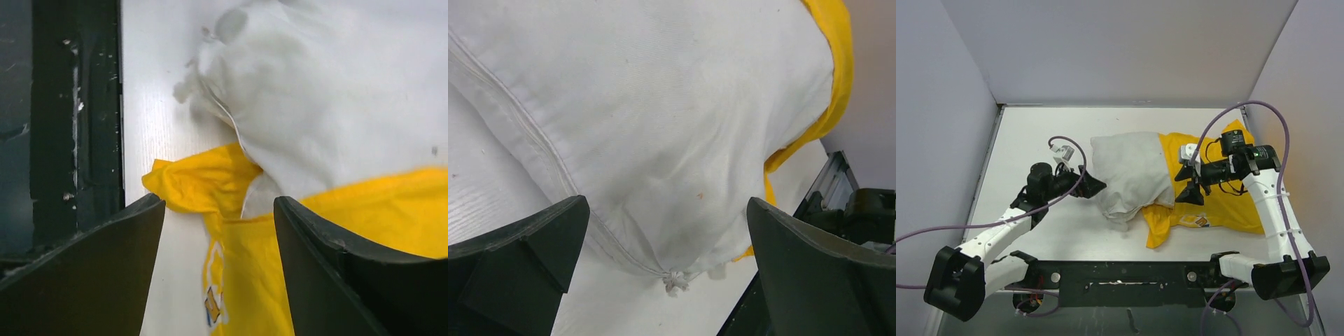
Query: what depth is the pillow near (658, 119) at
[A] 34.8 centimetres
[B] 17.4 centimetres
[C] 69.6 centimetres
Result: [B] 17.4 centimetres
